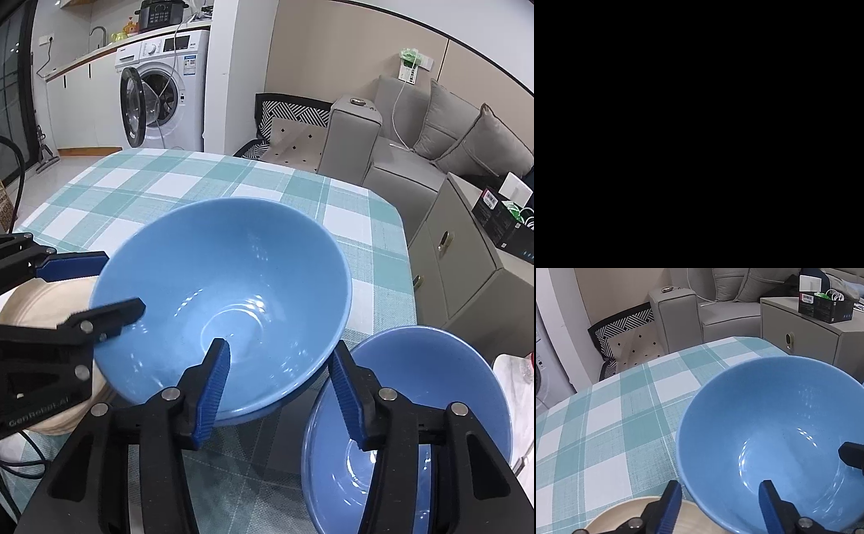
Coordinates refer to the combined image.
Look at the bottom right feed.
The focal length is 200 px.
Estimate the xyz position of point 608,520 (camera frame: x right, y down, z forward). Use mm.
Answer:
(-100, 118, 161)

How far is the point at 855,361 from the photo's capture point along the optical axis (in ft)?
1.57

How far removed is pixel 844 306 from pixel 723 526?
2.171 feet

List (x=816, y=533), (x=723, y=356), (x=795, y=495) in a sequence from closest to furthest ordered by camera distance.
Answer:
(x=816, y=533)
(x=795, y=495)
(x=723, y=356)

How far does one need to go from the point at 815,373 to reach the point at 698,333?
2.803 feet

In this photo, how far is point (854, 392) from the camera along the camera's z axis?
0.14m

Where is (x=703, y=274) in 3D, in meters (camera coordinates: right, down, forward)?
(0.001, -0.987, 1.291)

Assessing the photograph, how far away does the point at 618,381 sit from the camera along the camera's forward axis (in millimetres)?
430

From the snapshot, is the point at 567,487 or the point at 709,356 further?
the point at 709,356

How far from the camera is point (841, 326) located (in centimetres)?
43.2

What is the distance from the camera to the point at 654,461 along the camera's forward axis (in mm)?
246

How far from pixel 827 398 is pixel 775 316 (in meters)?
0.63

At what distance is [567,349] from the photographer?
0.97 metres

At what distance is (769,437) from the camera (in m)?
0.20

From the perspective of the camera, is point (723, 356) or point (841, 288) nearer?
point (723, 356)

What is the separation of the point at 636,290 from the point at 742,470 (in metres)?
1.63

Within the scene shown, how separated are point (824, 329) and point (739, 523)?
0.57m

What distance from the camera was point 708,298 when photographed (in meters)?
1.41

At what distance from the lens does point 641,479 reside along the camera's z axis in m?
0.23

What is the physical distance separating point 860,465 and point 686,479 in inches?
4.86

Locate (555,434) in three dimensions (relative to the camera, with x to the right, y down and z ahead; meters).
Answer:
(-0.318, 0.055, 0.340)

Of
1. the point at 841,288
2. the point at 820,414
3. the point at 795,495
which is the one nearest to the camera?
the point at 795,495

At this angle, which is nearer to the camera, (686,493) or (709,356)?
(686,493)
